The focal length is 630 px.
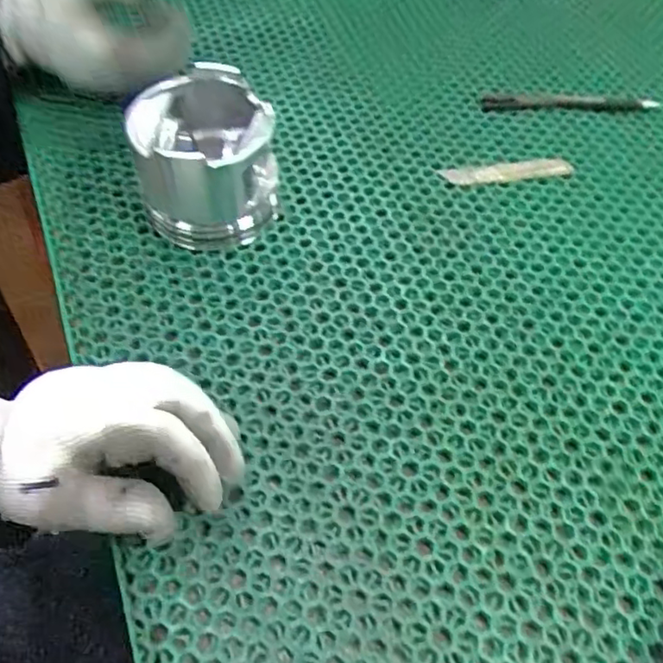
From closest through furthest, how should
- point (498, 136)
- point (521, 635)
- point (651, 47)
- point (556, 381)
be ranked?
point (521, 635) → point (556, 381) → point (498, 136) → point (651, 47)

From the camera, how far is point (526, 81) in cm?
56.3

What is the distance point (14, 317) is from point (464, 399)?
2.480ft

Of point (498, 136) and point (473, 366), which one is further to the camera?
point (498, 136)

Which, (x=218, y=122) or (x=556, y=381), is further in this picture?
(x=218, y=122)

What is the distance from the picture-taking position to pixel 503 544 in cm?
32.7

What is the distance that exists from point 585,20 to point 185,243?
46.9 cm

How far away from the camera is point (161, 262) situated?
424 mm

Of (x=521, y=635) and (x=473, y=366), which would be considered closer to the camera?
(x=521, y=635)

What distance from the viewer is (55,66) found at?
0.485 meters

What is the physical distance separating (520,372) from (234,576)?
20.4cm

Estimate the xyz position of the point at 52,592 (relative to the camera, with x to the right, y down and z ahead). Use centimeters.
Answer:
(-20.1, 18.8, 45.5)

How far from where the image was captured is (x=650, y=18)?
61.2 cm

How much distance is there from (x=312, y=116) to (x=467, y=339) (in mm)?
243

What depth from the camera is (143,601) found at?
305 millimetres

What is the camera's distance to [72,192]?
458 millimetres

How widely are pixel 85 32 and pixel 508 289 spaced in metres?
0.359

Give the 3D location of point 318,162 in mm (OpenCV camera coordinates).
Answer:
(-10, -130, 487)

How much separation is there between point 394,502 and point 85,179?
0.323 m

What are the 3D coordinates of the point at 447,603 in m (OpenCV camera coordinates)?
(0.057, 0.134, 0.309)

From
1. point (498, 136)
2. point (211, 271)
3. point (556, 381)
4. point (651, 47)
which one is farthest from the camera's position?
point (651, 47)

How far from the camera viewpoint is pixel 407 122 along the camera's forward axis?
51.8cm

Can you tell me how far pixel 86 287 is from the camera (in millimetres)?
409
